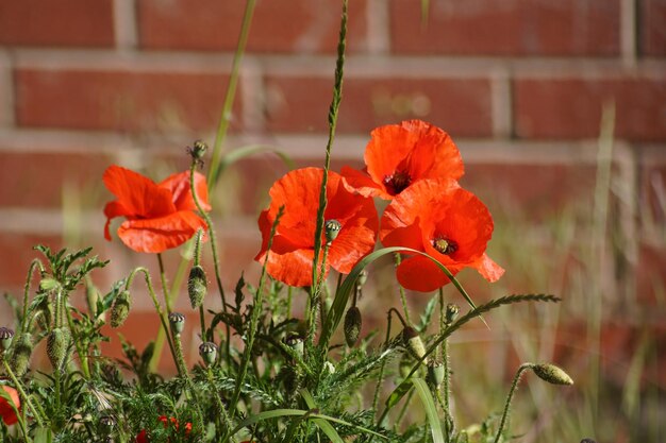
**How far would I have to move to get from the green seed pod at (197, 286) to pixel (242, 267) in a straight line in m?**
The distance separating the green seed pod at (197, 286) and pixel (242, 267) is roughly 0.81 metres.

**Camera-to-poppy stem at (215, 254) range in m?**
The distance from the camera to the poppy stem at (215, 254) is 0.87 metres.

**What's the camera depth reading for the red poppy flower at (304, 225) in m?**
Judging by eye, the red poppy flower at (304, 225) is 0.86 metres from the camera.

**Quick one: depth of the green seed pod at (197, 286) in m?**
The green seed pod at (197, 286) lies at roughly 0.83 metres from the camera.

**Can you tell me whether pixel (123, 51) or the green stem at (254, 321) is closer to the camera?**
Looking at pixel (123, 51) and the green stem at (254, 321), the camera sits closer to the green stem at (254, 321).

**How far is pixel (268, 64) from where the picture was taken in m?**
The range from the camera to pixel (268, 64) is 1.60 metres.

